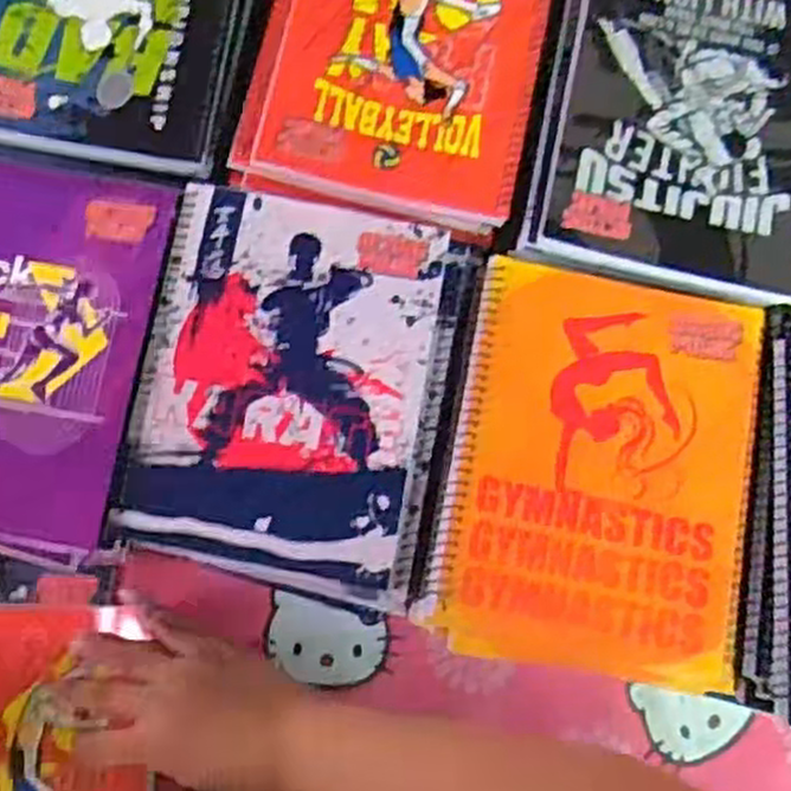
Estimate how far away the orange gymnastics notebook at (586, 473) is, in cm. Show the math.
Endpoints: (644, 285), (567, 665)
Actual span ~ 20.5 cm
Span in pixels = sqrt((644 - 567)**2 + (665 - 285)**2) = 388 px
Focal length ~ 900 px
Depth = focal length * actual span / span in pixels = 900 * 20.5 / 388 = 47.6 cm
